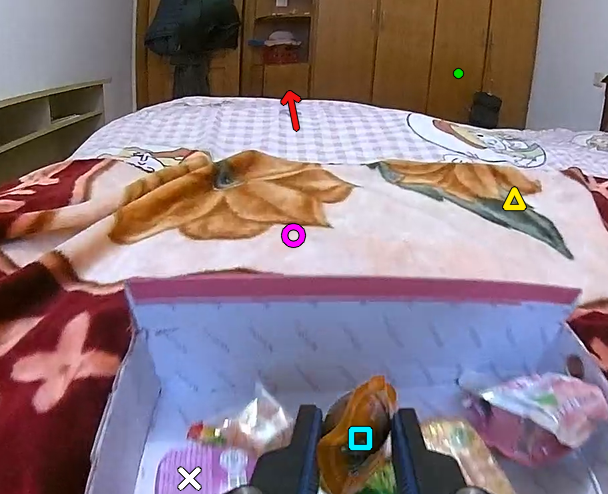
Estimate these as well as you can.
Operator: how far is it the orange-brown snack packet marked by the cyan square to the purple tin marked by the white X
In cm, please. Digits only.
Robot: 9.5
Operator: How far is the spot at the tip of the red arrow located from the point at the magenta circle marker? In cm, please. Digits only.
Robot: 259.7
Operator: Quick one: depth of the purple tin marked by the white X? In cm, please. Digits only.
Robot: 15.1
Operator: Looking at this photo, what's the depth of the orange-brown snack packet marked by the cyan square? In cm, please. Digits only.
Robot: 10.0
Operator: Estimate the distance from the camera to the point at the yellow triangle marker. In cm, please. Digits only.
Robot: 61.9
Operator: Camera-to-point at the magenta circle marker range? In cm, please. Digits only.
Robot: 46.4
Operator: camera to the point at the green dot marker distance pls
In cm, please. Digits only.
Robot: 258.3
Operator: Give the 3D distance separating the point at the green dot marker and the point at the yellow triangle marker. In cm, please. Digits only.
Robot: 239.7
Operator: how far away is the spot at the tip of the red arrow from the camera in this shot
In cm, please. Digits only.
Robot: 281.4
